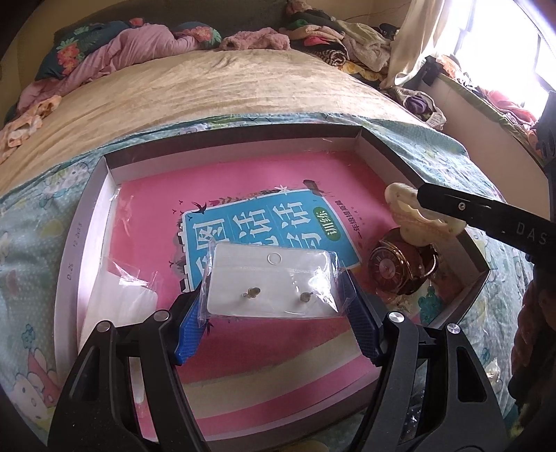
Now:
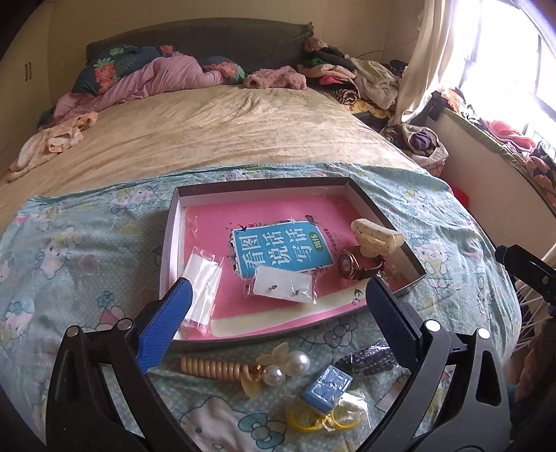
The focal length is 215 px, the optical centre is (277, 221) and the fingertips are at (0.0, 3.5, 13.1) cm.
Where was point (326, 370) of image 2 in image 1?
out of view
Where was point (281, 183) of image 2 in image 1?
[262, 133]
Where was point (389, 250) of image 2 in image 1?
[452, 235]
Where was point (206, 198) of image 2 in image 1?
[148, 165]
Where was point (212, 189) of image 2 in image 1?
[156, 150]
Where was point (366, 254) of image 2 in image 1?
[410, 240]
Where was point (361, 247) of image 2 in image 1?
[402, 230]
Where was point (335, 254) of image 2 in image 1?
[360, 244]
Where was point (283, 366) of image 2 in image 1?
out of view
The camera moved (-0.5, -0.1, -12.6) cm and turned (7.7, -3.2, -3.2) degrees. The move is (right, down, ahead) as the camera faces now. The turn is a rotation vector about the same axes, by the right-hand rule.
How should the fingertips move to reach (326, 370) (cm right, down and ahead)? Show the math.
In image 1: out of view, so can't triangulate
Depth ~ 15.6 cm
Right of the camera ~ 4.4 cm
Down from the camera ~ 13.5 cm
From the fingertips = (right, down, depth) - fingertips = (4.4, 13.5, 15.6) - (0.0, 3.5, 13.1) = (4.4, 10.0, 2.5) cm
If I closed now, would that point be between the fingertips? no
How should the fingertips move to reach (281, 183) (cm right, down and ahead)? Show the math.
In image 1: (262, 133)
Lens distortion: too large to triangulate
Depth ~ 34.3 cm
Right of the camera ~ 0.7 cm
Down from the camera ~ -6.2 cm
From the fingertips = (right, down, depth) - fingertips = (0.7, -6.2, 34.3) - (0.0, 3.5, 13.1) = (0.7, -9.7, 21.2) cm
If I closed now, would that point be between the fingertips? no
